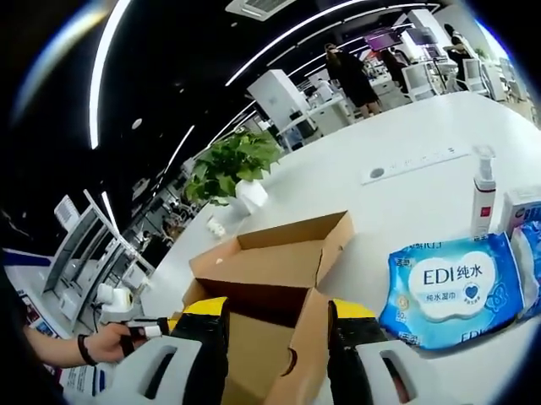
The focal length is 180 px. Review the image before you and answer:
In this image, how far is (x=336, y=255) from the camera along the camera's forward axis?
0.207m

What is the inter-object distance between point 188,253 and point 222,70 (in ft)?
13.972

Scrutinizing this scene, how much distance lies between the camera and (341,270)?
25.7 cm

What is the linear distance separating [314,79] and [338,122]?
133.93 inches

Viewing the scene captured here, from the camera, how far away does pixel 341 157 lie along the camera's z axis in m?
0.569

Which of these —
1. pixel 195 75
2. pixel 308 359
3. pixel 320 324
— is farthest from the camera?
pixel 195 75

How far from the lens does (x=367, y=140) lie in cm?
54.4

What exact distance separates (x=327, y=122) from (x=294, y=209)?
112.14 inches

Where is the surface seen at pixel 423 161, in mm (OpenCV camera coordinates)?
(328, -125, 287)

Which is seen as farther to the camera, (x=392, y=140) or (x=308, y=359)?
(x=392, y=140)

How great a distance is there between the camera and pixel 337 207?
384 millimetres

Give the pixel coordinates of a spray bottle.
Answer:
(483, 190)

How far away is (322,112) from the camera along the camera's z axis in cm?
260.2

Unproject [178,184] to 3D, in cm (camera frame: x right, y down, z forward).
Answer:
(-341.5, -113.6, 541.4)

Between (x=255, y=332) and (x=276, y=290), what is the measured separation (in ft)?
0.402

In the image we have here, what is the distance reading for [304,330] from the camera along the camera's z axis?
135 millimetres

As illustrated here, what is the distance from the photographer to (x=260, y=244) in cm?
41.1

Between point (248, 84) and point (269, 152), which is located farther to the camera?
point (248, 84)
